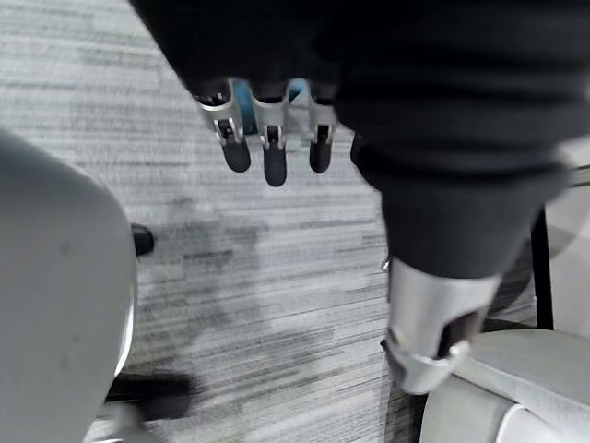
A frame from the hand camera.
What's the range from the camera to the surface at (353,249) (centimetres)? Close to 70.0 centimetres.
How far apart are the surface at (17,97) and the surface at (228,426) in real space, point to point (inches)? Estimated: 28.0 inches.
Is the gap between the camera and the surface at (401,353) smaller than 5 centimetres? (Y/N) N
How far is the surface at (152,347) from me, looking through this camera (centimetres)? Roughly 52.6 centimetres.
